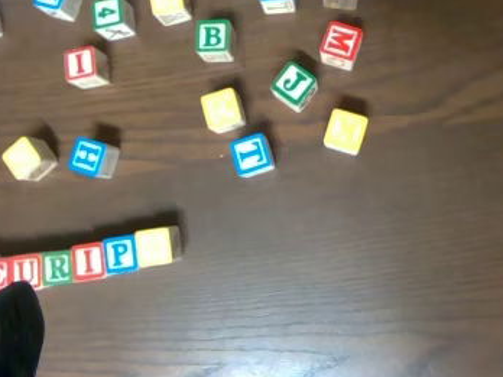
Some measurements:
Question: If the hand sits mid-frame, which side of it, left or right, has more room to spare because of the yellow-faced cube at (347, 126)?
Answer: left

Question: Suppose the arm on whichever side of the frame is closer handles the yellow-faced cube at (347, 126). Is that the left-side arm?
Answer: no

